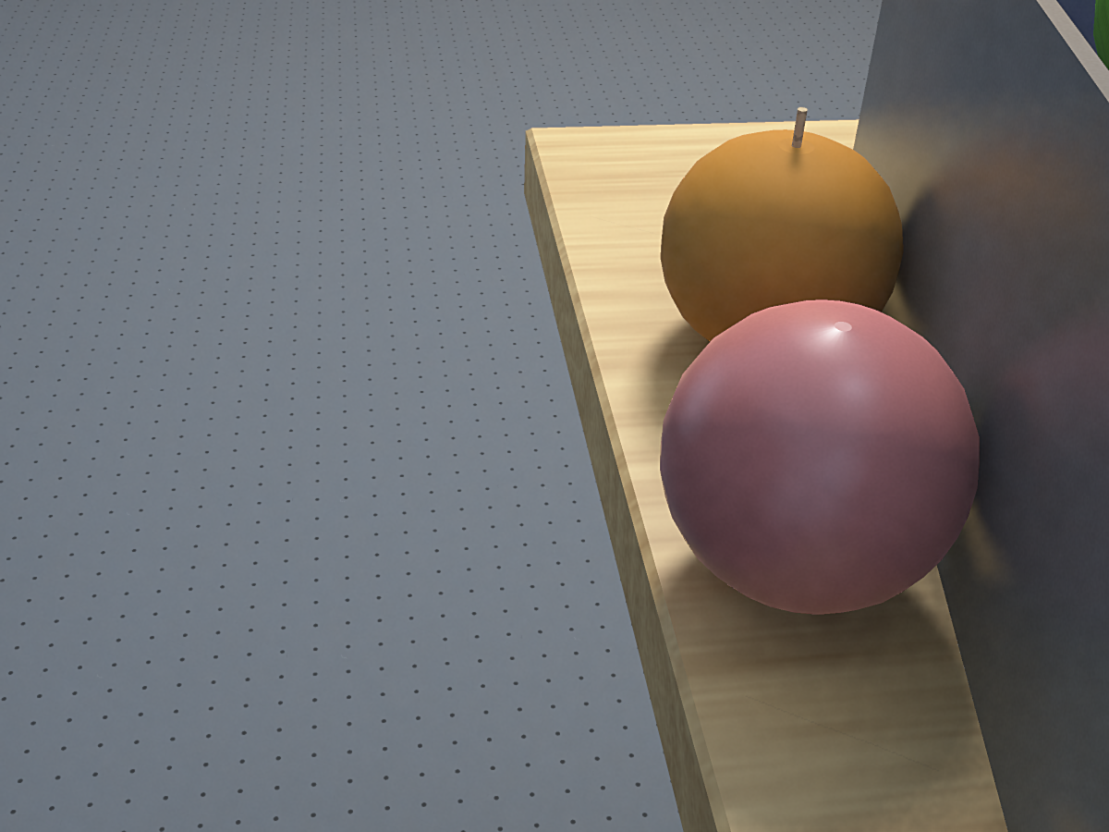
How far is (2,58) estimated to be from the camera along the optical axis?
2.22 meters

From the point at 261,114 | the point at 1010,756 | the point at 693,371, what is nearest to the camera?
the point at 1010,756

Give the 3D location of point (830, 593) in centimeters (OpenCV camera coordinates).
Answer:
(5.5, 3.5, 25.4)

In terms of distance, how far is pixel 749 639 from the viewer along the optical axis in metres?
0.28

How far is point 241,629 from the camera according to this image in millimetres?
1197

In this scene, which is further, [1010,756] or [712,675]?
[712,675]

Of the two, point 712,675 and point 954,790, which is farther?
point 712,675

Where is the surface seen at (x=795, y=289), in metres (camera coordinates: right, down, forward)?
(0.061, -0.032, 0.322)

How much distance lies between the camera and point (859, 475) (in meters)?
0.24

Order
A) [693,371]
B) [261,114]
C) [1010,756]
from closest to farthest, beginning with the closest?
[1010,756], [693,371], [261,114]

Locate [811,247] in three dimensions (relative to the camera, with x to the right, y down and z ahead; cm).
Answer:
(6.4, -4.2, 31.9)

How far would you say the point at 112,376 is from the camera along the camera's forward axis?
1.50 meters

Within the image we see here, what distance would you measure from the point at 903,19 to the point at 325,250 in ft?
4.76

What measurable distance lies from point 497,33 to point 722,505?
7.445 ft

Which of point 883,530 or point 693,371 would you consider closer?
point 883,530

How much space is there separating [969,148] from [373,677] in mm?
952

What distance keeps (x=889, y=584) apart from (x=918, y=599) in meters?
0.04

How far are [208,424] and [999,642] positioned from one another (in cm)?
127.8

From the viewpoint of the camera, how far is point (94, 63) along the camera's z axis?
2.22 m

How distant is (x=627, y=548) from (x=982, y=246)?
0.359 feet

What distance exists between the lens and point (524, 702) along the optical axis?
1141 mm

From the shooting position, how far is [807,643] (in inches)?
10.87

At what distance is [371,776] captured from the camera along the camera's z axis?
1.07m
